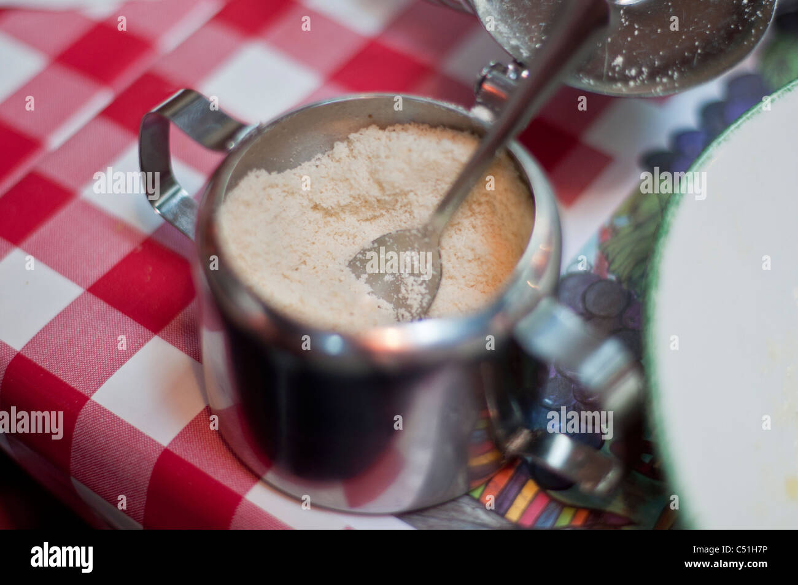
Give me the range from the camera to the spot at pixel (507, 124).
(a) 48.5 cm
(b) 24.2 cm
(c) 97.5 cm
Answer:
b
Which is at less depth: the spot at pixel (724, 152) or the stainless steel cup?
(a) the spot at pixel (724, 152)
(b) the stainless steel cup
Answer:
b
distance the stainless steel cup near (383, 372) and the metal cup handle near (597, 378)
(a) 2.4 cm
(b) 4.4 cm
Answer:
b
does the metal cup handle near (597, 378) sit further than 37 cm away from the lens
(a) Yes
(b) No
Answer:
b
